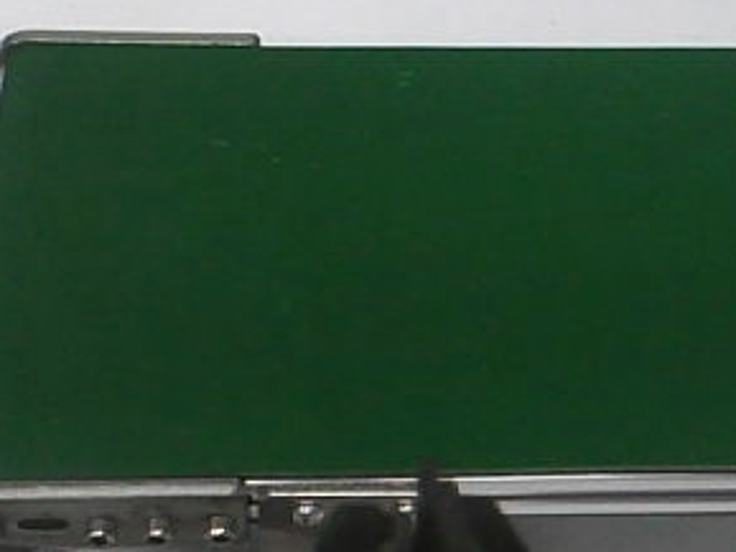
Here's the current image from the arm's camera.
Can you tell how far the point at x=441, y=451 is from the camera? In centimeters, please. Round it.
31

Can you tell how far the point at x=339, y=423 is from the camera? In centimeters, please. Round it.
32

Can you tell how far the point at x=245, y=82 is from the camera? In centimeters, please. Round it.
39

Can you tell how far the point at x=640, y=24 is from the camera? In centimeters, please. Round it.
51

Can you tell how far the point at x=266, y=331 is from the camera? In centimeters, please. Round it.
33

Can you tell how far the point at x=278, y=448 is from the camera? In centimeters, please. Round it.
31

